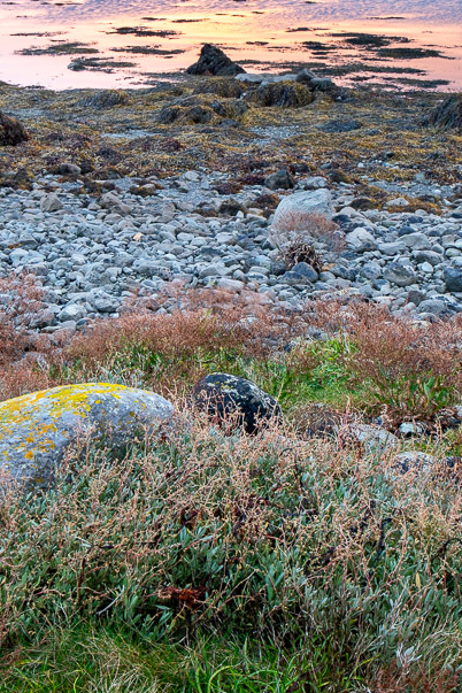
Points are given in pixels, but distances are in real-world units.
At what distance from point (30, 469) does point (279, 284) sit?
510 cm

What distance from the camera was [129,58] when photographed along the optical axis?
2318cm

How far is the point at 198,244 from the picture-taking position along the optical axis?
10005mm

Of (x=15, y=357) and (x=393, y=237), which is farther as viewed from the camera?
(x=393, y=237)

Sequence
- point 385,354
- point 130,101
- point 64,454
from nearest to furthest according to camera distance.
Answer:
point 64,454 → point 385,354 → point 130,101

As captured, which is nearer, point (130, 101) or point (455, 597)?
point (455, 597)

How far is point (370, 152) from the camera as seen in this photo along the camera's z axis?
14.6 m

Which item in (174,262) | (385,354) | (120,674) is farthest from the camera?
(174,262)

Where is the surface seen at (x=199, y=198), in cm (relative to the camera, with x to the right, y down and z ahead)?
(-46, -215, 1198)

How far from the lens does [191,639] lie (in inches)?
132

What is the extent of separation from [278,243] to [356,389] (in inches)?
157

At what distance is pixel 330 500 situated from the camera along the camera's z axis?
386 cm

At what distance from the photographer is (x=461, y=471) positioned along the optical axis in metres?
4.58

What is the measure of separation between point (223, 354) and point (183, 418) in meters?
2.02

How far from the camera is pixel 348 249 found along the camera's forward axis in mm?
9771

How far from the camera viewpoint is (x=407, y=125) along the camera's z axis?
16608 millimetres

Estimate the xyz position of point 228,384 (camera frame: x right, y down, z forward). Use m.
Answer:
(-0.02, 0.21, 5.04)

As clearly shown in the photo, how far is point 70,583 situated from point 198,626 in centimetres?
52

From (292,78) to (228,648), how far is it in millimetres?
18211

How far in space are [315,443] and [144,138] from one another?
1205cm

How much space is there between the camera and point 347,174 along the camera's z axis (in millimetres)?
13279

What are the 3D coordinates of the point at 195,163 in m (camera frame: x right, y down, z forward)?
(-0.59, -3.06, 13.80)

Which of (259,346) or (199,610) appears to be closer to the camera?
(199,610)
